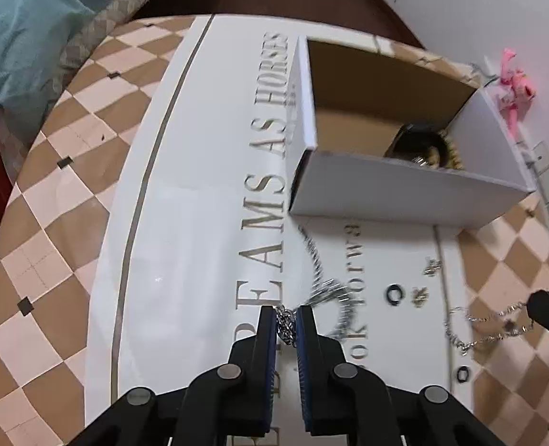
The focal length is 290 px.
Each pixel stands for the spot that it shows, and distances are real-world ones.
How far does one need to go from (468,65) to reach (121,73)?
1.086 m

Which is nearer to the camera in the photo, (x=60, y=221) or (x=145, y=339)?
(x=145, y=339)

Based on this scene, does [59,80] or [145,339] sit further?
[59,80]

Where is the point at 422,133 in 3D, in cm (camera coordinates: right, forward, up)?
(12.4, 21.8, 7.7)

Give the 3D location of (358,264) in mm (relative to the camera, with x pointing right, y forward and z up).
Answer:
(57, 191, -28)

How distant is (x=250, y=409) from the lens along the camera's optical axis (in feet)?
0.203

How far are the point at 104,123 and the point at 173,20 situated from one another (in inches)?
8.18

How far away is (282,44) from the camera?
0.984 ft

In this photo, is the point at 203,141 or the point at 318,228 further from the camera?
the point at 203,141

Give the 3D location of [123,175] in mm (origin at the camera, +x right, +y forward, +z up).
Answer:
(-115, 200, 37)

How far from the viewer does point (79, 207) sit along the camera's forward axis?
0.184 meters

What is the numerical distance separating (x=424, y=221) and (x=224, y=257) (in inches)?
5.96

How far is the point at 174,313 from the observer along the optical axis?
0.163 meters

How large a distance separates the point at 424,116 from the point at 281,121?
144 mm

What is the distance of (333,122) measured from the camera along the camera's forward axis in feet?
0.802

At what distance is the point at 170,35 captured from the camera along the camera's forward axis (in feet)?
0.959

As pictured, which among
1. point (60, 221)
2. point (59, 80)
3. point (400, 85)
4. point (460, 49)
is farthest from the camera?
point (460, 49)

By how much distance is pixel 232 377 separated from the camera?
0.069 metres

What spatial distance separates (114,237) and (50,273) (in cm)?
5.8

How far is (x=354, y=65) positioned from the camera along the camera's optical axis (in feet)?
0.691

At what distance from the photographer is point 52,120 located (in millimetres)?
219

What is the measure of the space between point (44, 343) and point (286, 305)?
169 mm

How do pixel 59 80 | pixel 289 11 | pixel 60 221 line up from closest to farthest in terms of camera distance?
pixel 60 221, pixel 59 80, pixel 289 11
